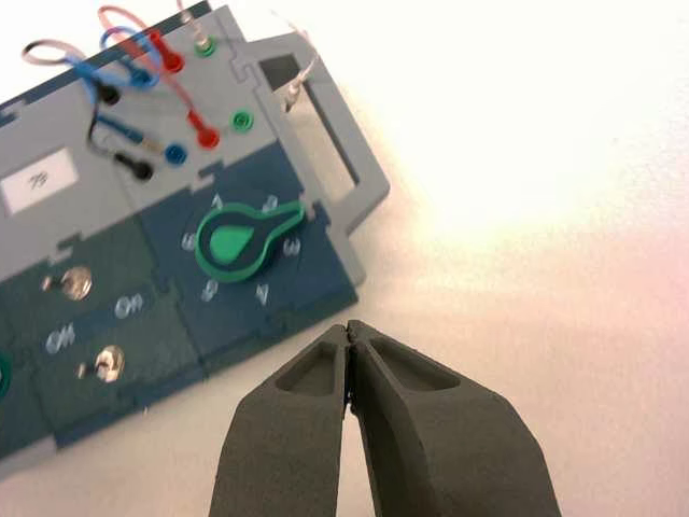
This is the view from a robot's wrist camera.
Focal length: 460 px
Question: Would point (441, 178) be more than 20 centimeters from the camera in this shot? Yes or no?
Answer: Yes.

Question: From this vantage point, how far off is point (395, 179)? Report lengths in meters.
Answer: I'd say 0.366 meters.

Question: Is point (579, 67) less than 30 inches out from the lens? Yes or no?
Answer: Yes.

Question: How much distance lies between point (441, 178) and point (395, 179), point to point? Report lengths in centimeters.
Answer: About 3.6 centimeters apart.

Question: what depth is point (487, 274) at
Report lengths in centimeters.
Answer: Its depth is about 35.7 centimeters.

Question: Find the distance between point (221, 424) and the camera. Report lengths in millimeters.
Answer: Around 343 millimeters.

